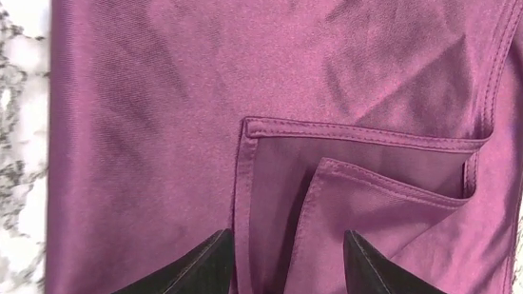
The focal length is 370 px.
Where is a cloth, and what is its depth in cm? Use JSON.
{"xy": [291, 105], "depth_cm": 18.4}
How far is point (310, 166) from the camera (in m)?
0.19
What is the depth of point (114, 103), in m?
0.16
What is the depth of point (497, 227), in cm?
23.3
